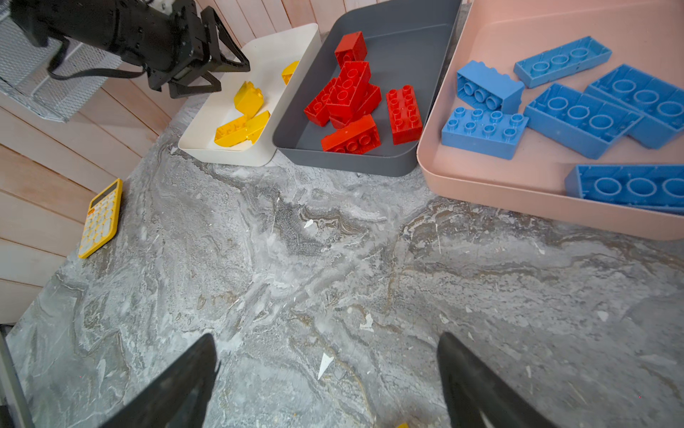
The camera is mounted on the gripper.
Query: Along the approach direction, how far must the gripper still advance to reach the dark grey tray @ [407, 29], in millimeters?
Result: around 383 millimeters
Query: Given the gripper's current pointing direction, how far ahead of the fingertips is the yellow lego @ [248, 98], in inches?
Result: around 14.7 inches
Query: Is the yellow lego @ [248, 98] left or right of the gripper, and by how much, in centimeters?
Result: 12.3 centimeters left
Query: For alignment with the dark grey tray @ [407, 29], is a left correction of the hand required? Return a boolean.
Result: false
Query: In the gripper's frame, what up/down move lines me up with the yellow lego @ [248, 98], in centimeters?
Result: 6.2 centimeters up
